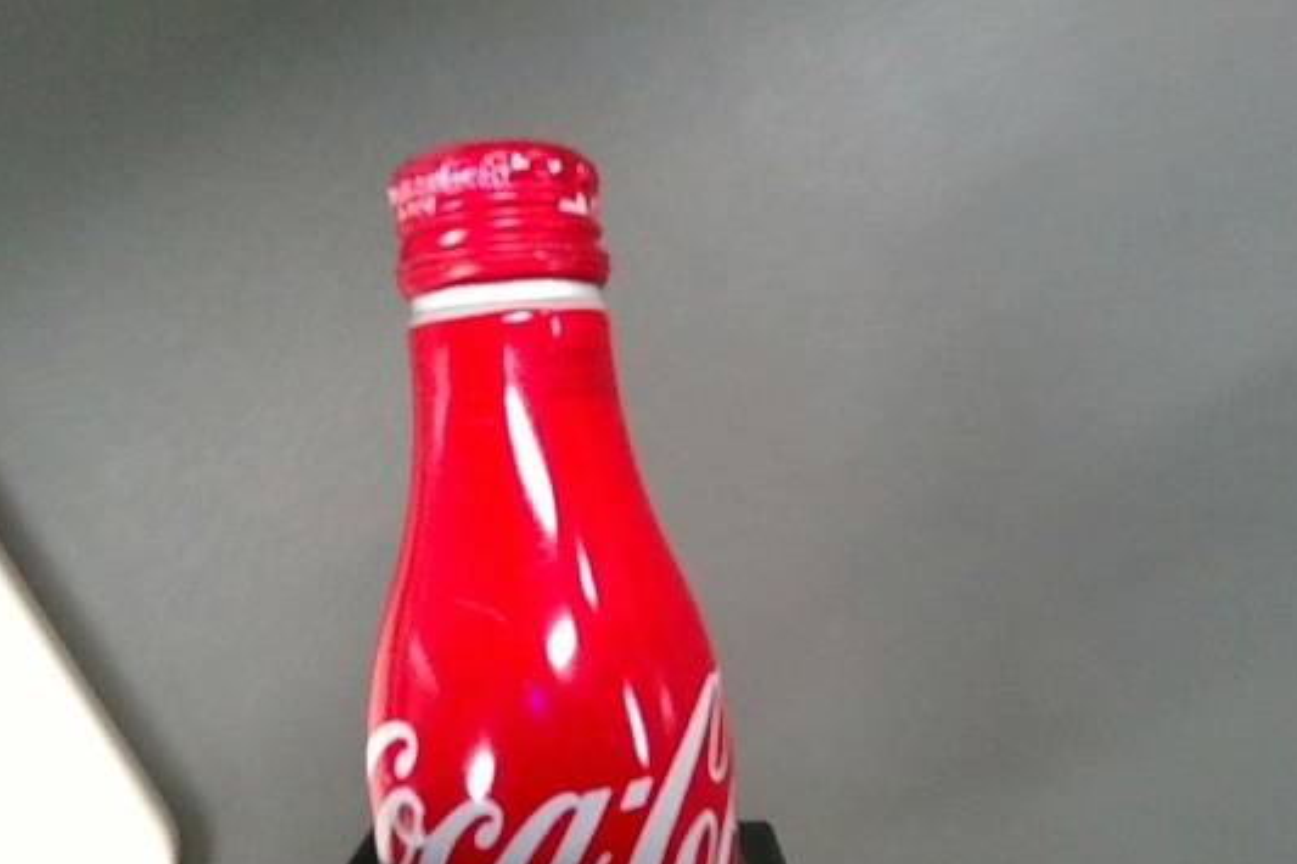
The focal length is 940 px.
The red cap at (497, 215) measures 0.016 m across.
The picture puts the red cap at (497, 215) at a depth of 0.109 m.
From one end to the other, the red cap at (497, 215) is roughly 0.025 m.
